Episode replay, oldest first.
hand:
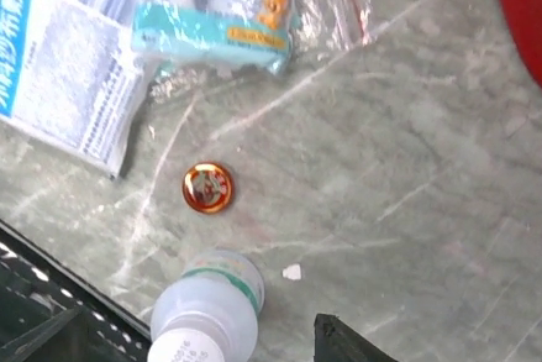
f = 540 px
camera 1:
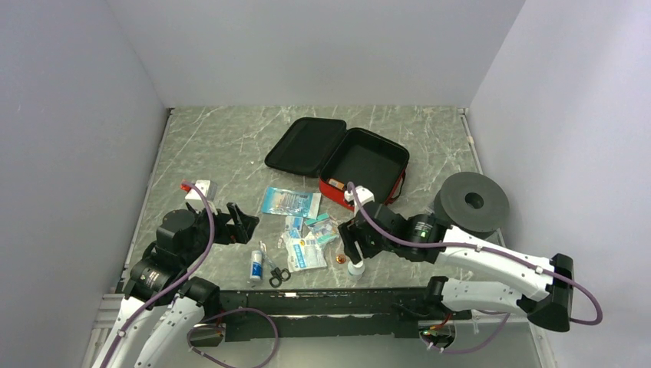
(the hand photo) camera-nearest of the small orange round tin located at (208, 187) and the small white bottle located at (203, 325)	the small white bottle
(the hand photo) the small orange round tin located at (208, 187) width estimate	2.6 cm
